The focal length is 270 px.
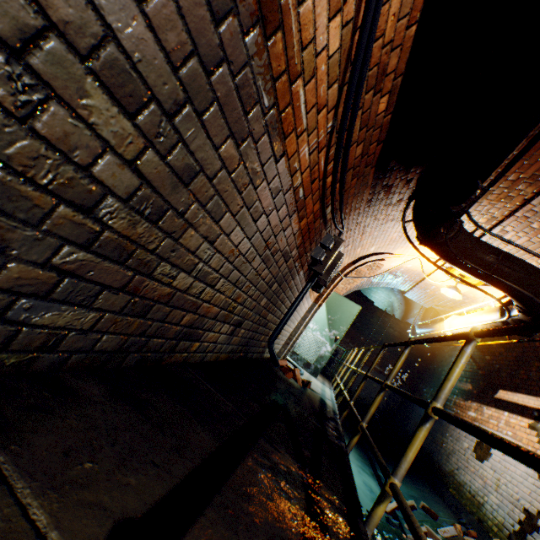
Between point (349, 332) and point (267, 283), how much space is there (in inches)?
469

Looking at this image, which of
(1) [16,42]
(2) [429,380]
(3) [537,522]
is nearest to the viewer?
(1) [16,42]

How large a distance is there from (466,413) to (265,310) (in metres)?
7.51

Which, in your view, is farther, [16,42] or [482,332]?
[482,332]

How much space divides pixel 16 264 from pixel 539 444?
23.9ft

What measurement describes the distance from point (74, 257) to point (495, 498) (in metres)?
7.50

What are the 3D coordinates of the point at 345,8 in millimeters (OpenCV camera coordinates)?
(324, -1120, 1158)

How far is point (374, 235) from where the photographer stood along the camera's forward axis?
4844 mm

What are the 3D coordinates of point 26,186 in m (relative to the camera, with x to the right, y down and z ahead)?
(-0.56, -0.19, 0.62)

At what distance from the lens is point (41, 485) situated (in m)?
0.62

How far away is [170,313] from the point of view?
1.41 m

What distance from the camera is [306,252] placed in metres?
2.97

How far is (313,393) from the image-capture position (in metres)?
4.32

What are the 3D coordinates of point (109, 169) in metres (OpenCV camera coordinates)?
(-0.45, -0.28, 0.75)

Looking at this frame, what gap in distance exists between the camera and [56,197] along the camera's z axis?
685mm

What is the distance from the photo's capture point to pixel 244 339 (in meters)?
2.85

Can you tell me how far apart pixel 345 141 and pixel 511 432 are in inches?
273

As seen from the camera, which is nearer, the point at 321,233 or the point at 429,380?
the point at 321,233

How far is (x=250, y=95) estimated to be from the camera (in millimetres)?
1028

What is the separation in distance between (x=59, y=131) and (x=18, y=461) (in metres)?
0.78

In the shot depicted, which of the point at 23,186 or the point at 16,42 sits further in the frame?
the point at 23,186

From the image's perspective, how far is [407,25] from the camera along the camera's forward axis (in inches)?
60.3

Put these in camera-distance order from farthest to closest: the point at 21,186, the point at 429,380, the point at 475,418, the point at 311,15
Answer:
1. the point at 429,380
2. the point at 475,418
3. the point at 311,15
4. the point at 21,186
